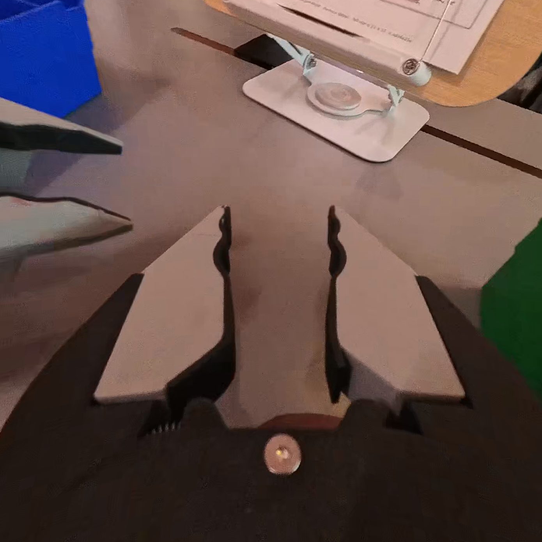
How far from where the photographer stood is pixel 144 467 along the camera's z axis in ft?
0.172

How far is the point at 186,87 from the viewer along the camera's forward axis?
39.4 centimetres

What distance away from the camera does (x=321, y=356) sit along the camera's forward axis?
0.747 ft

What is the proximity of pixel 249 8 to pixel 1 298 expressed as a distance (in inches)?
12.29

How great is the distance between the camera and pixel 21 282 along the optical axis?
23.8 centimetres

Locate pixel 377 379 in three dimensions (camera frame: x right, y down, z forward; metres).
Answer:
(0.022, 0.022, 0.067)

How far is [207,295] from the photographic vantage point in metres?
0.087

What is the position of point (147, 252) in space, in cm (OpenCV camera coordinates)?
(-10.0, -1.7, 26.0)

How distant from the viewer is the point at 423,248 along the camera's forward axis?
28.6 centimetres

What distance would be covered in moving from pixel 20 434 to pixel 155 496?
30 millimetres

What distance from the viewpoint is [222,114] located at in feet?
1.213

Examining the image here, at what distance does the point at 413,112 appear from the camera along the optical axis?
40.2 cm

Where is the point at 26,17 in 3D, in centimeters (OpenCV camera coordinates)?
(-20.7, -21.7, 25.2)

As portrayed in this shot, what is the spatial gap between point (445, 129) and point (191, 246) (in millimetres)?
433

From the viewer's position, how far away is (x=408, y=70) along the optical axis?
23.2cm

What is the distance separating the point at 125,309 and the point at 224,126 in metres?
0.329
